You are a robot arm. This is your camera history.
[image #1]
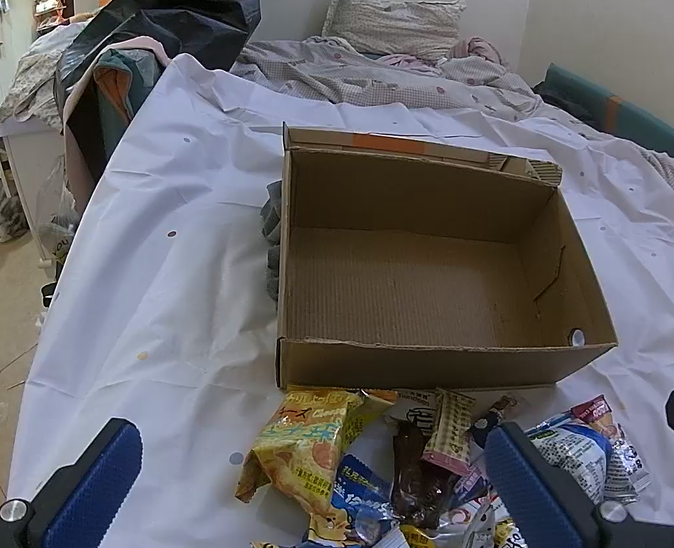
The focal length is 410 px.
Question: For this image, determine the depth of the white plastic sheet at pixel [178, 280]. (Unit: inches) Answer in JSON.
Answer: {"estimate_in": 16}

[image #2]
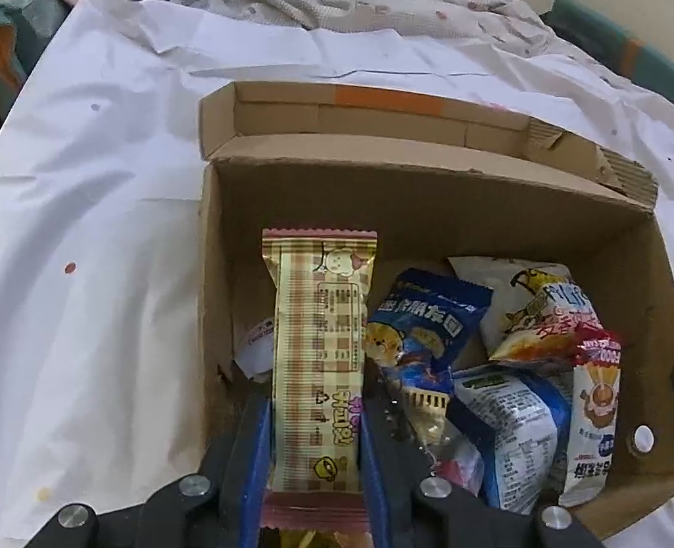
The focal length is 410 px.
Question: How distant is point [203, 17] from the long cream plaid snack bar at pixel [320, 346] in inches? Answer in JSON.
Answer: {"estimate_in": 25}

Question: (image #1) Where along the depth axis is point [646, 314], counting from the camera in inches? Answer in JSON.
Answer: {"estimate_in": 17}

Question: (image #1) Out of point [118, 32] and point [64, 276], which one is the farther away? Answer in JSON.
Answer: {"estimate": "point [118, 32]"}

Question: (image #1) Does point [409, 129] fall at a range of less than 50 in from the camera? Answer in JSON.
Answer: {"estimate": true}

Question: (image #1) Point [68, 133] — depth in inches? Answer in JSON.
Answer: {"estimate_in": 20}

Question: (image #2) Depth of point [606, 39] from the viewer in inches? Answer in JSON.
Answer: {"estimate_in": 38}

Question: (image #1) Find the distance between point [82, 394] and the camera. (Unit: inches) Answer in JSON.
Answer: {"estimate_in": 11}

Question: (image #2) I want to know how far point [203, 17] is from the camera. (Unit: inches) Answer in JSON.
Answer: {"estimate_in": 21}

